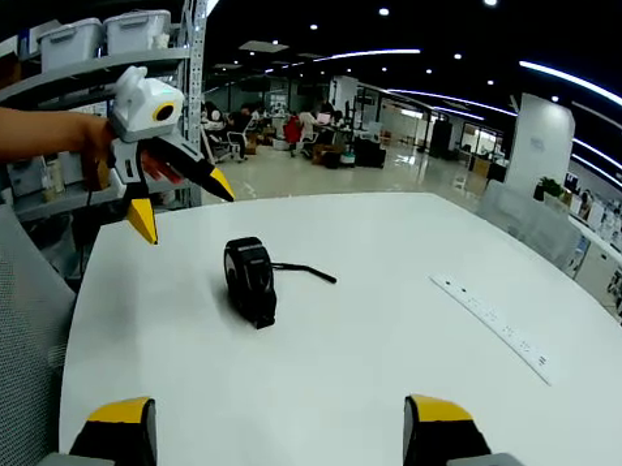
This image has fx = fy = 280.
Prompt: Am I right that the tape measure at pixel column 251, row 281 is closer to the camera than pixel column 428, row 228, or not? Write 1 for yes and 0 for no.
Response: 1

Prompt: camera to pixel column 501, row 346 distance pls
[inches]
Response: Roughly 12.9 inches.

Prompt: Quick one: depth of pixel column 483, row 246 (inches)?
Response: Roughly 26.7 inches.

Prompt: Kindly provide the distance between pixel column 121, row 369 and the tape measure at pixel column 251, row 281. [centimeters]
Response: Roughly 18.4 centimeters.

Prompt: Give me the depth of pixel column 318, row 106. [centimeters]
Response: Roughly 616.3 centimeters.

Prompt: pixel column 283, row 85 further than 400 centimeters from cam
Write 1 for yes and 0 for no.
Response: 1

